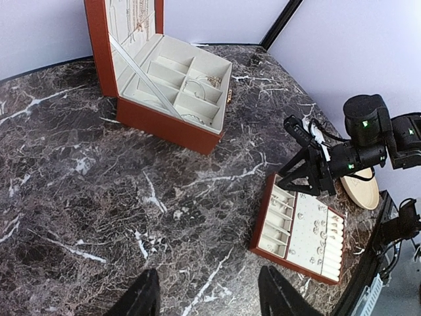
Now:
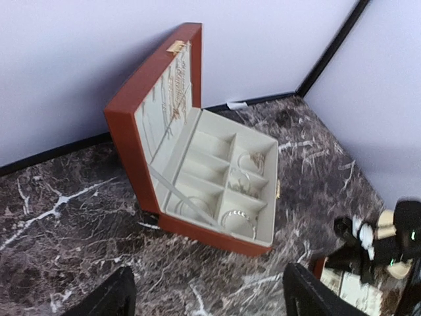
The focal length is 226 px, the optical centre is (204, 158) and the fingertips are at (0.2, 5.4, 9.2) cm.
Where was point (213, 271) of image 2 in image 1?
[166, 162]
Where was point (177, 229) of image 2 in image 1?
[134, 117]
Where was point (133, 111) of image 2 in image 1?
out of view
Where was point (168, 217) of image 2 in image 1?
[126, 100]
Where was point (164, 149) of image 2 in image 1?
[127, 48]
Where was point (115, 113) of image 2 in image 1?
out of view
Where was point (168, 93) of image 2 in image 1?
[133, 5]
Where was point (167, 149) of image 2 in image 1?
[129, 49]
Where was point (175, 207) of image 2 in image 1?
[132, 92]
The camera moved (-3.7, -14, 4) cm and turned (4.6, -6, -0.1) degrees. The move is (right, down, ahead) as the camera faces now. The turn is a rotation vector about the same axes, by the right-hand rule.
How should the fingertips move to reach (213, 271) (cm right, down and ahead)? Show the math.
Match in image 1: (166, 162)
Lens distortion: too large to triangulate
Depth by eye ≈ 32.2 cm
Right of the camera ≈ 1.3 cm
Down from the camera ≈ 17.5 cm
Offset = (right, down, depth) - fingertips = (1.3, 17.5, 32.2) - (0.2, 5.4, 9.2) = (1.1, 12.1, 23.0) cm
If I closed now, would that point be between the fingertips? no
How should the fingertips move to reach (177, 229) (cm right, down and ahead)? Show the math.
Match in image 1: (134, 117)
Lens distortion: small
With the camera's turn undone = (134, 117) rotated by (-4.6, 6, 0.1) degrees = (160, 136)
Shift in y = 136 - 229 = -93 px
Pixels from centre = 136 - 158 = -22 px
Depth = (focal length * move down - pixels from centre * move ahead) / shift = (226 * (-14) - (-22) * 4) / (-93) = (-3164 - (-88)) / (-93) = -3076 / (-93) = 33.1 cm
Right of the camera ≈ -4.2 cm
Down from the camera ≈ 10.7 cm
Offset = (right, down, depth) - fingertips = (-4.2, 10.7, 33.1) - (0.2, 5.4, 9.2) = (-4.4, 5.3, 23.9) cm
If I closed now, would that point be between the fingertips? no
